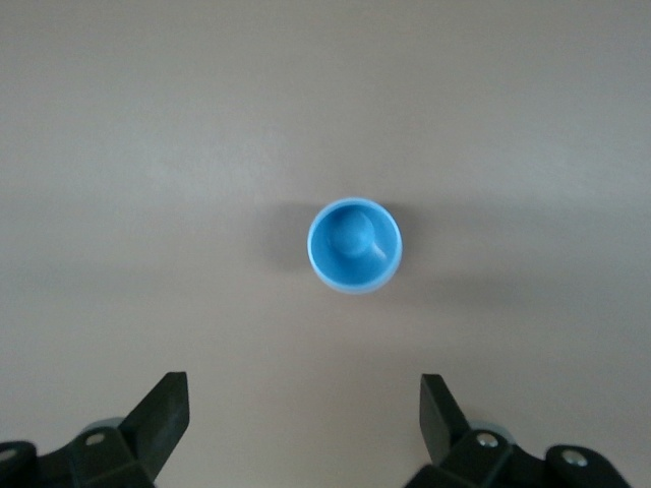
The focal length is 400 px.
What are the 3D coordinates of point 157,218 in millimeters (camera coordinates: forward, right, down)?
(451, -197, -35)

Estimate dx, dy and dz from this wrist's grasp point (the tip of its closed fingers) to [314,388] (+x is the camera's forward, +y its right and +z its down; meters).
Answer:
(0.314, -0.007, 0.109)

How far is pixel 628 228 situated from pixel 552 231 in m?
0.09

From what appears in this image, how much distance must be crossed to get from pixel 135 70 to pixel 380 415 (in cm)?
48.8

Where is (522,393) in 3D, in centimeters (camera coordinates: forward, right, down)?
(47.4, 23.5, 17.7)

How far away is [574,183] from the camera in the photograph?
1.430ft

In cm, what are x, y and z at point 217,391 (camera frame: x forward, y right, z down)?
(48.2, -13.7, 17.6)

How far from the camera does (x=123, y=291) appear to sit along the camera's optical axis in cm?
46.5

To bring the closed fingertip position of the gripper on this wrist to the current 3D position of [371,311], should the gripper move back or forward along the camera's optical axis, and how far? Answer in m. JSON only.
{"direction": "forward", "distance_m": 0.298}

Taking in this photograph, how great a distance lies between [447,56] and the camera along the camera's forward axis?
1.375 ft

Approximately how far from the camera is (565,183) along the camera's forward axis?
0.44 m

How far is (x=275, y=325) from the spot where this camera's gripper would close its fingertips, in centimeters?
30.9

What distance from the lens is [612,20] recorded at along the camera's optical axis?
41.1 centimetres

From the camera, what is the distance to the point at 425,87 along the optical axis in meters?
0.42

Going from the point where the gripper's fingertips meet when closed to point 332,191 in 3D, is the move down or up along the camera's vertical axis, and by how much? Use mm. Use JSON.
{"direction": "up", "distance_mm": 126}

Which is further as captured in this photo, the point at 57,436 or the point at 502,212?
the point at 57,436

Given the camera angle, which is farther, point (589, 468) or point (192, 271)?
point (192, 271)

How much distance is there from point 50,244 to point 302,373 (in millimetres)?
334

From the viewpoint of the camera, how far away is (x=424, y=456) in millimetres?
489

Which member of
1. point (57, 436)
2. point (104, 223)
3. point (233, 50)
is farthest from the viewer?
point (57, 436)

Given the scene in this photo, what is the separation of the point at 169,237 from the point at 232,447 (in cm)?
27.4

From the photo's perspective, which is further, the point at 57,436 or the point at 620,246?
the point at 57,436

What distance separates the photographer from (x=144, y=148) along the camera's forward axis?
1.443 ft

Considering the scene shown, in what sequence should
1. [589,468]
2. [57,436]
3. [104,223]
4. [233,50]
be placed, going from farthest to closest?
[57,436] → [104,223] → [233,50] → [589,468]

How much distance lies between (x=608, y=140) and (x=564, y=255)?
133mm

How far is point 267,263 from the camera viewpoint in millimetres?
457

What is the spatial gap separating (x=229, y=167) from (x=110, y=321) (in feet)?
0.78
